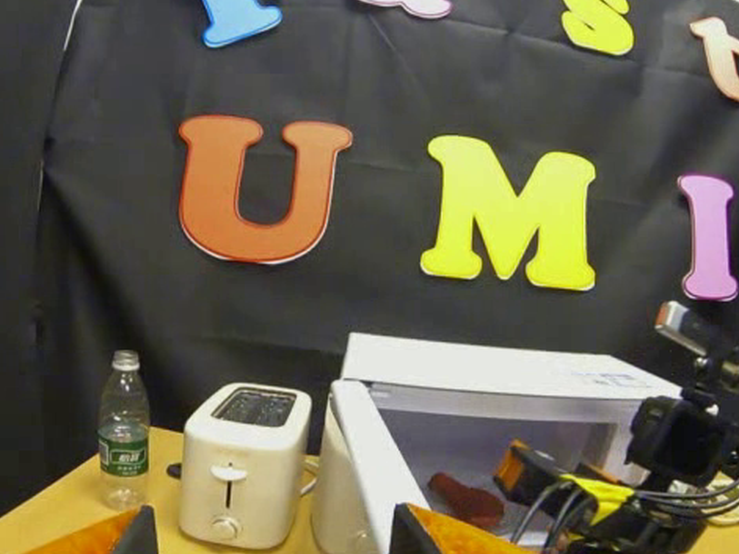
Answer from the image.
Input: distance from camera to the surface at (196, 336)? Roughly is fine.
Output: about 0.81 meters
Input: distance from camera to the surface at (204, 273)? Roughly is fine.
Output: about 0.82 meters
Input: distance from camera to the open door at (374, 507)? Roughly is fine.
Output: about 0.20 meters
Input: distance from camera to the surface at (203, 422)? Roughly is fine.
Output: about 0.46 meters
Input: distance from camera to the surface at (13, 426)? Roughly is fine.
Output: about 0.67 meters
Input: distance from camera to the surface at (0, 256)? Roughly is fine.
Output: about 0.65 meters
